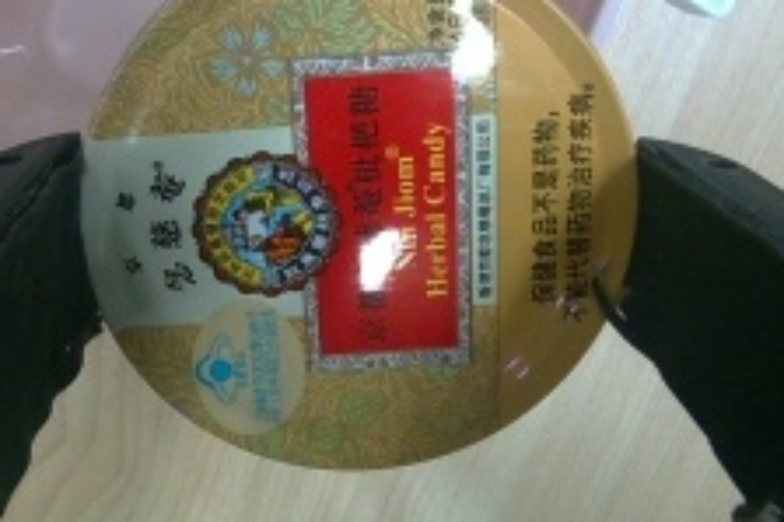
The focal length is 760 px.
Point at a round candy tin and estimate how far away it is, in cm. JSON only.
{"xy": [358, 141], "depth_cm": 8.9}
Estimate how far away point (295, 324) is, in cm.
9.3
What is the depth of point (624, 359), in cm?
27.0
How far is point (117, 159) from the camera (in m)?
0.091
